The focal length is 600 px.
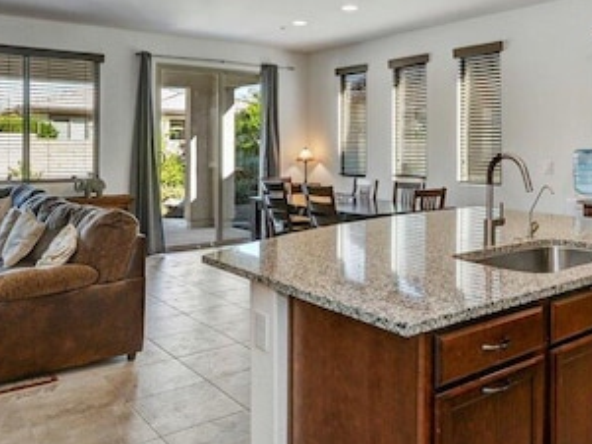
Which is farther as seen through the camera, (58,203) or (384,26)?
(384,26)

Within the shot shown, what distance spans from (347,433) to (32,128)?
19.9 ft

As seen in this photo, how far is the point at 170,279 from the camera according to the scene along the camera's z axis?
628cm

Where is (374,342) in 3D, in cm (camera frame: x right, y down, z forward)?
(23, 33, 175)

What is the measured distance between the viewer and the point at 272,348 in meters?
2.14

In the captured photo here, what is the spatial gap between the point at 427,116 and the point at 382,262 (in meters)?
4.91

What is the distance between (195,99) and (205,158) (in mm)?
791

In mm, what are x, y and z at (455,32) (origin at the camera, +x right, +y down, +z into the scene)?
(1766, -2097, 6314)

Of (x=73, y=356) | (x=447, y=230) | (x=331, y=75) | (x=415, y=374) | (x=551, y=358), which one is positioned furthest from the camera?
(x=331, y=75)

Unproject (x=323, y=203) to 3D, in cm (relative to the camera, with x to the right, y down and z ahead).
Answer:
(26, -18, 541)

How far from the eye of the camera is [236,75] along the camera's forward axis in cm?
814

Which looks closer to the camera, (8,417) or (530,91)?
(8,417)

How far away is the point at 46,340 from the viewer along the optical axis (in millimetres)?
3771

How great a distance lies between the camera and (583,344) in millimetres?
2032

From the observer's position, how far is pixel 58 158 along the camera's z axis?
705cm

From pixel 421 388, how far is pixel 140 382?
247 centimetres

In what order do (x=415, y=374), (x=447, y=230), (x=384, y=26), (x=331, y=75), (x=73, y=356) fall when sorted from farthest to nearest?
(x=331, y=75) > (x=384, y=26) > (x=73, y=356) > (x=447, y=230) > (x=415, y=374)

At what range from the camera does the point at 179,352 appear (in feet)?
13.7

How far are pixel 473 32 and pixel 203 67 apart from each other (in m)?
3.56

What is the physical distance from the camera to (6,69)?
6.60m

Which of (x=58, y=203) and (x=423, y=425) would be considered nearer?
(x=423, y=425)

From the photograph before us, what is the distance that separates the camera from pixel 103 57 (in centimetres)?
708

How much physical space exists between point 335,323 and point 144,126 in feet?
19.7
